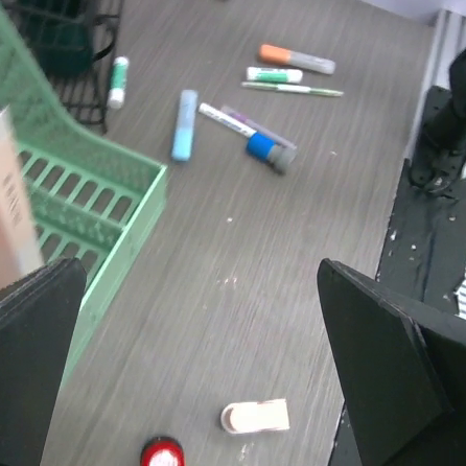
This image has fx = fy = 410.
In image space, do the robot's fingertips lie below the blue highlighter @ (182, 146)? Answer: yes
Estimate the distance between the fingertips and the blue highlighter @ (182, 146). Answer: 15.6 inches
